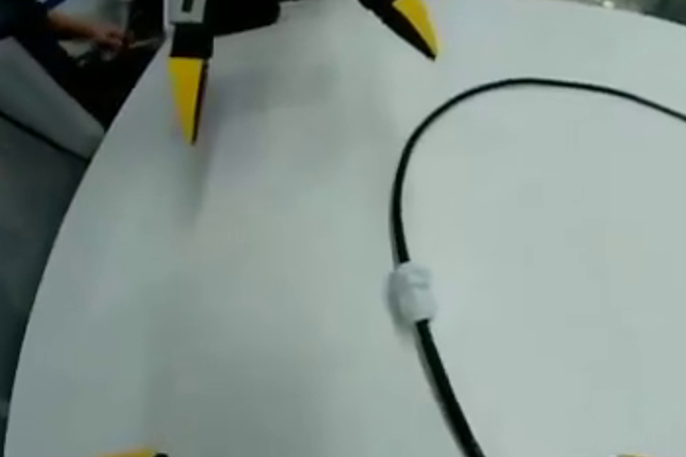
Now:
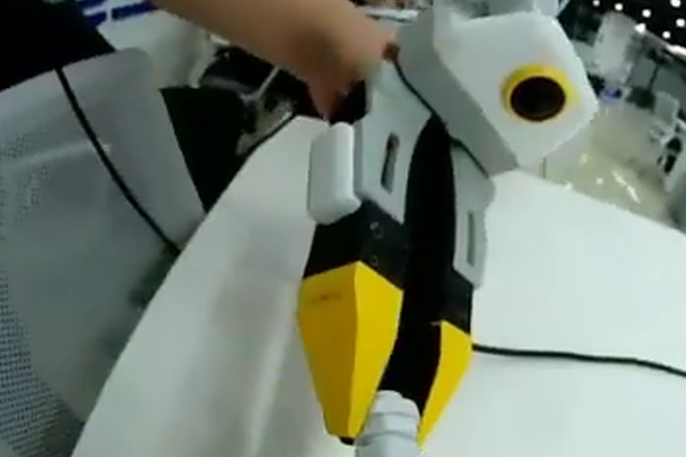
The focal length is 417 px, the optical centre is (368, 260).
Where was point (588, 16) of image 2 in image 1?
out of view
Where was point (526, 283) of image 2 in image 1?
[412, 79]
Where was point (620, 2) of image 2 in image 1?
out of view
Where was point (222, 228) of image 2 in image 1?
[124, 134]
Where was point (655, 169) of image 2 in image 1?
out of view
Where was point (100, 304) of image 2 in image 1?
[33, 227]
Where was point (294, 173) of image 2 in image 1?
hidden
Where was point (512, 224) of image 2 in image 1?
hidden
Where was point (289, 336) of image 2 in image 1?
[170, 190]
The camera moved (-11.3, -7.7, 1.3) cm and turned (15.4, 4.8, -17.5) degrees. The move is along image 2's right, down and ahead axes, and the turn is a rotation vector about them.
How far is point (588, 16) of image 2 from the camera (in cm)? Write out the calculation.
In image 1: out of view, so can't triangulate
Estimated depth ~ 404.7 cm
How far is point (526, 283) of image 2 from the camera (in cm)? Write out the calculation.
In image 1: (412, 79)
Lens distortion: too large to triangulate
Estimated depth ~ 39.7 cm
